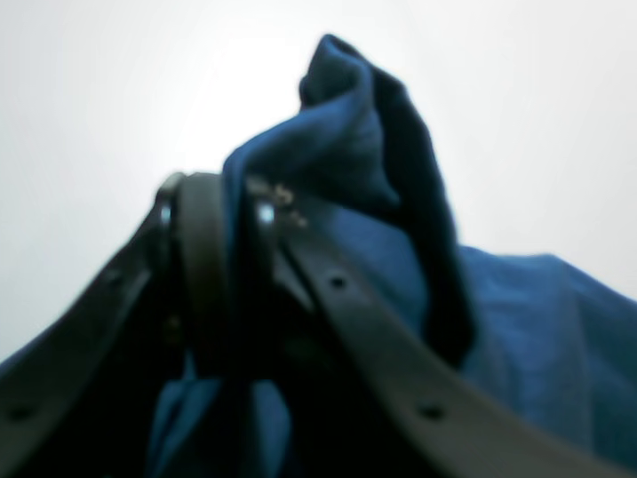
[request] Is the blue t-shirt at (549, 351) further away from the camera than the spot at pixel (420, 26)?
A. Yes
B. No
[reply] B. No
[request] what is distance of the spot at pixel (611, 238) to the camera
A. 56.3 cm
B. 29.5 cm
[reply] B. 29.5 cm
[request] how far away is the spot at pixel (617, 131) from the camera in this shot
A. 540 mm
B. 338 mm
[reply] B. 338 mm
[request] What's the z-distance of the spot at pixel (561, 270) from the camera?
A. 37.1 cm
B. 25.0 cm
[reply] B. 25.0 cm
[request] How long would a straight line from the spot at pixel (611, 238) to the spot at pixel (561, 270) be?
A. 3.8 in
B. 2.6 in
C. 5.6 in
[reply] B. 2.6 in
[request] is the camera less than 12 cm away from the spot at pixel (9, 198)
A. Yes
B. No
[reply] B. No
